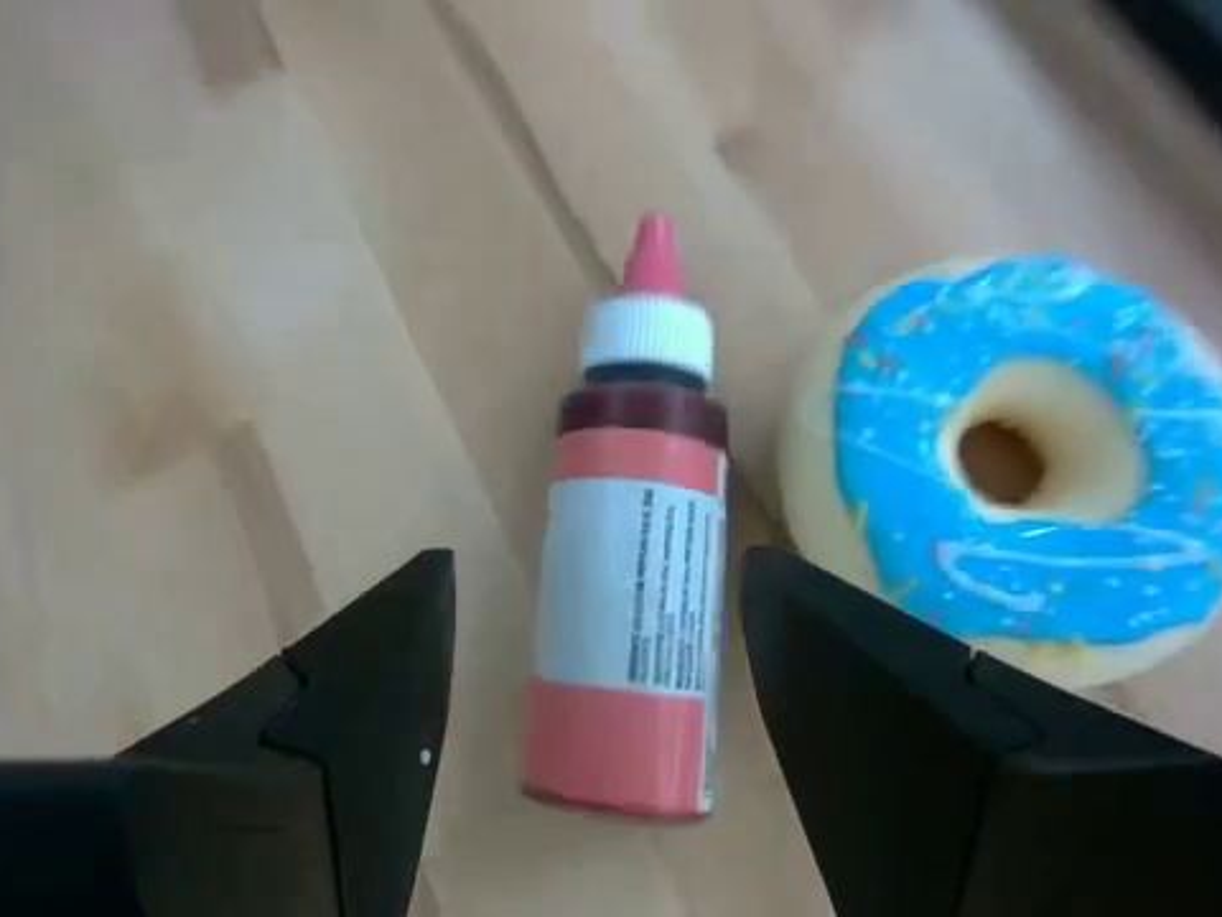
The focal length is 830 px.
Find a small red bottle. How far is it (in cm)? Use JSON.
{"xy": [622, 612], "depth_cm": 14.3}
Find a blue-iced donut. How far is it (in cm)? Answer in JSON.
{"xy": [1029, 472], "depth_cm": 15.6}
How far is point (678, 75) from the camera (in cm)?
21.0
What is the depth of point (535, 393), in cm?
19.2
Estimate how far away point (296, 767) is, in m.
0.057
